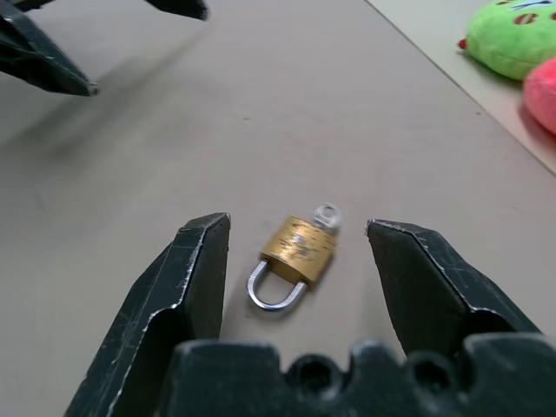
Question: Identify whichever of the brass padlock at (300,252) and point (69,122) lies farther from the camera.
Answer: point (69,122)

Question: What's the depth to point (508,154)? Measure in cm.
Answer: approximately 21.8 centimetres

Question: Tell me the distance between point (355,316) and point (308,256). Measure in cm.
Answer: approximately 2.9 centimetres

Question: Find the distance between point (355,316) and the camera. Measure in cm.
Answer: approximately 13.0 centimetres

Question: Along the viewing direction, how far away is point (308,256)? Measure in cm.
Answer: approximately 13.6 centimetres

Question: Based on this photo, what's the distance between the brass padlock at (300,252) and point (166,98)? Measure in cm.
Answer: approximately 13.7 centimetres

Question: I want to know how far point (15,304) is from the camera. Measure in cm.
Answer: approximately 11.7 centimetres

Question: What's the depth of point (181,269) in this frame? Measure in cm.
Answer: approximately 6.9 centimetres

